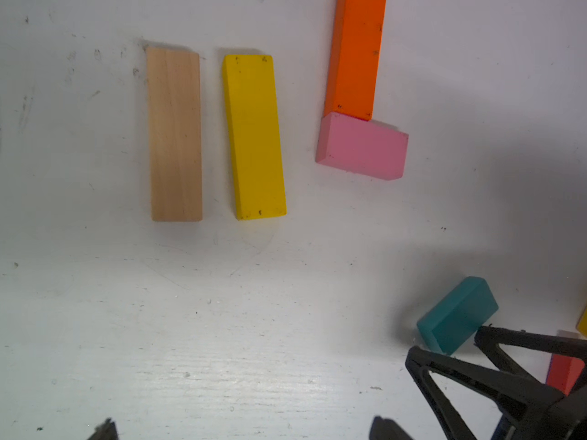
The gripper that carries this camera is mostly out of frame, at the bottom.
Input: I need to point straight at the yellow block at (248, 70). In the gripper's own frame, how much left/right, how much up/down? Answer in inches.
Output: Shift 0.1 inches left and 4.0 inches up.
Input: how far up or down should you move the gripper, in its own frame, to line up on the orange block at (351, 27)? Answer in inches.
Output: You'd move 4.9 inches up.
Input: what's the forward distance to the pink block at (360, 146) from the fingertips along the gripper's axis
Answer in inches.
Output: About 5.7 inches along the axis.
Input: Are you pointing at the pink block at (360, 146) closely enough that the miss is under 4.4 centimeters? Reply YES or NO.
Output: NO
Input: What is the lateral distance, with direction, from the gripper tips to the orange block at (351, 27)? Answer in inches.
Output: Maybe 2.5 inches right.
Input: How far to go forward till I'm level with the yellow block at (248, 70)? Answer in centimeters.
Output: Around 14.5 centimeters forward.
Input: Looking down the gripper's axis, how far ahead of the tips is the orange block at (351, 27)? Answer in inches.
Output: 6.7 inches along the approach axis.
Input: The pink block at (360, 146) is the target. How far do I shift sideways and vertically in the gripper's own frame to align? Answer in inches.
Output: It's 2.8 inches right and 2.4 inches up.
